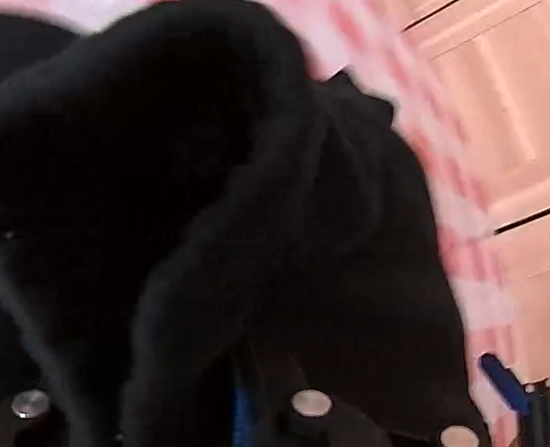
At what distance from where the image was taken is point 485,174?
0.759 m

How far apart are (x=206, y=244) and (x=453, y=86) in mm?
824

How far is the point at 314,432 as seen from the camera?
7.7cm

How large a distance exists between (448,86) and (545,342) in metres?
0.456

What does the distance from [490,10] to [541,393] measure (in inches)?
26.76

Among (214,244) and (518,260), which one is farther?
(518,260)

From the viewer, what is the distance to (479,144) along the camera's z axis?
0.767 metres

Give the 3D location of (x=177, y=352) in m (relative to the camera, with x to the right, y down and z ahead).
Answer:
(-0.018, 0.024, 0.089)

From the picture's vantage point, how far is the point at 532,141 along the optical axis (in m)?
0.709

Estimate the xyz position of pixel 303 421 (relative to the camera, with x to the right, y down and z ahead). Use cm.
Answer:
(0.6, 3.3, 7.8)

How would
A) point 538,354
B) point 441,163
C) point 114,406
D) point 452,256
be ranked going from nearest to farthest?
point 114,406, point 452,256, point 441,163, point 538,354

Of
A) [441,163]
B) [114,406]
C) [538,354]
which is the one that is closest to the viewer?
[114,406]

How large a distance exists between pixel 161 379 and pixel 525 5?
2.889ft

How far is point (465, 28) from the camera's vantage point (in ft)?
2.593

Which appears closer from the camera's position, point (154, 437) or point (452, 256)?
point (154, 437)

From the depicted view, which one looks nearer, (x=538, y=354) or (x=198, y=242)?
(x=198, y=242)

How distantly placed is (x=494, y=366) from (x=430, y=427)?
0.584ft

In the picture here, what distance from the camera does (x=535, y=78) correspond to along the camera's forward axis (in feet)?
2.325

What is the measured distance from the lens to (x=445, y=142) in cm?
62.4

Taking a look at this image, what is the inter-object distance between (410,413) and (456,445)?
0.128 metres

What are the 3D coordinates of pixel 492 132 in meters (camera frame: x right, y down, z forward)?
(0.370, -0.143, 0.754)

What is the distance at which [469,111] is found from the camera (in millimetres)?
784

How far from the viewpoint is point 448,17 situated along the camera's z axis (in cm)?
81.1
